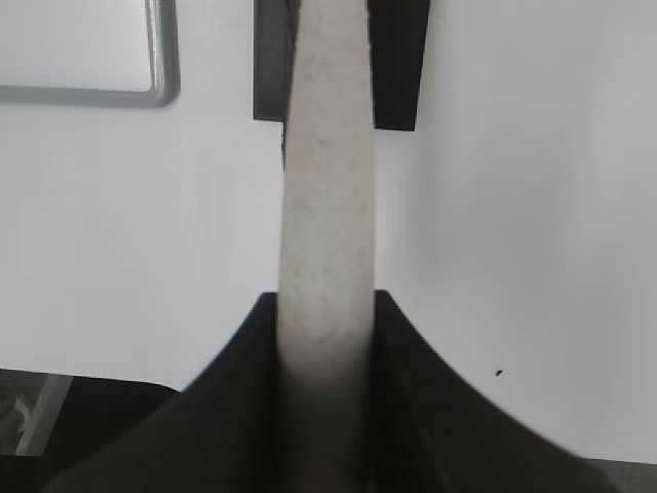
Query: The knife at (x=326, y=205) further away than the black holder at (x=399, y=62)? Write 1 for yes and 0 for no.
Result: 0
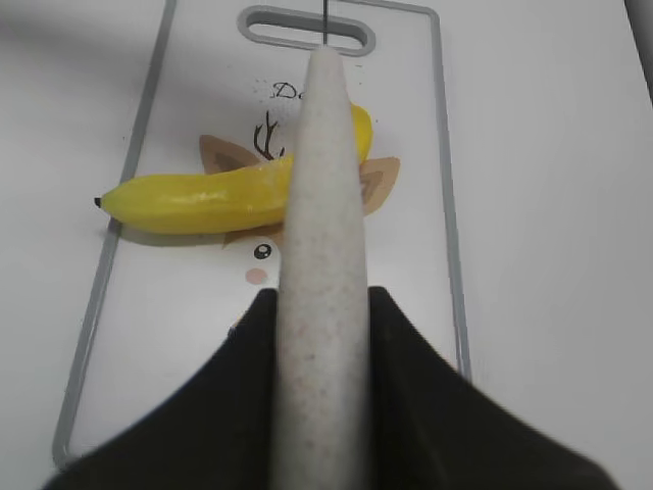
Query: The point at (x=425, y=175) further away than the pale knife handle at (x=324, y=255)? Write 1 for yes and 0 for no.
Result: 1
